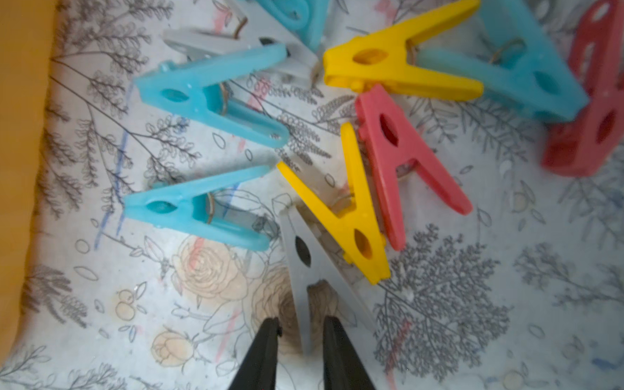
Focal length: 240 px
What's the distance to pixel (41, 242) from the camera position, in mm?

Roughly 97 mm from the viewpoint.

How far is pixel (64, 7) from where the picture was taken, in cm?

It's 8.9 cm away.

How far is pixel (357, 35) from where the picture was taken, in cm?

It's about 9.3 cm away.

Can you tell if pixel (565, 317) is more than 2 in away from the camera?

Yes.

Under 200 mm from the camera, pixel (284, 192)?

Yes.

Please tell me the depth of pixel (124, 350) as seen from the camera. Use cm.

10.3 cm.

